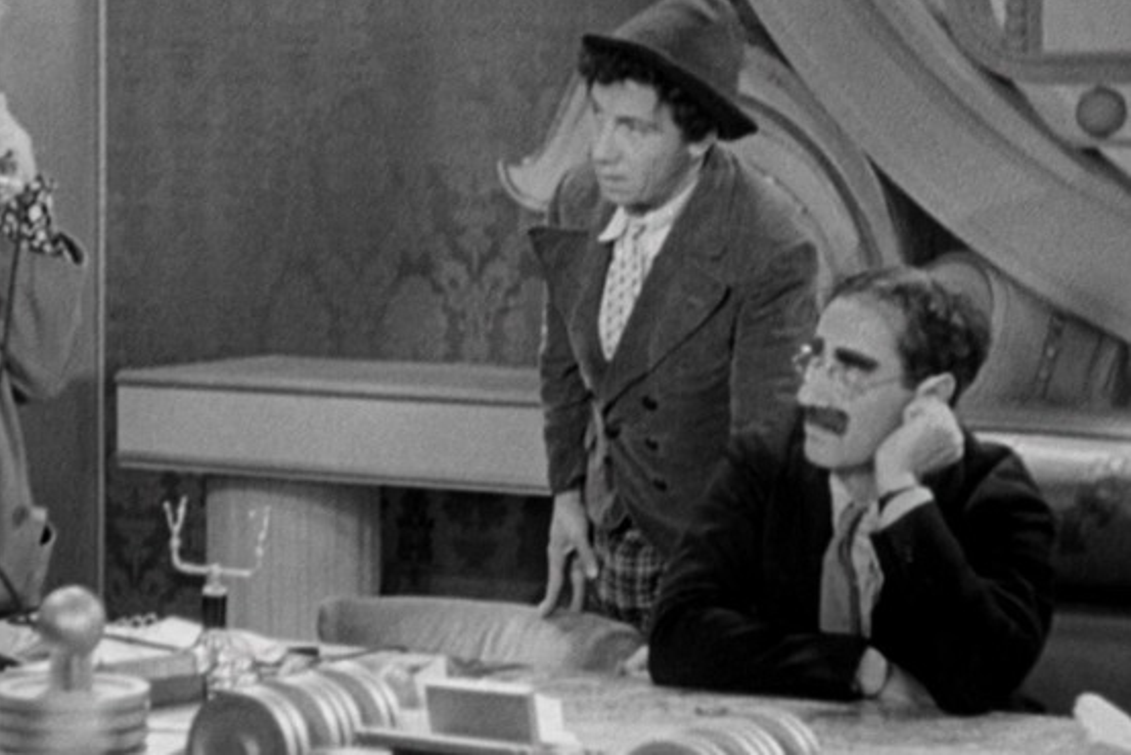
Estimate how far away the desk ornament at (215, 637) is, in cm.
335.9
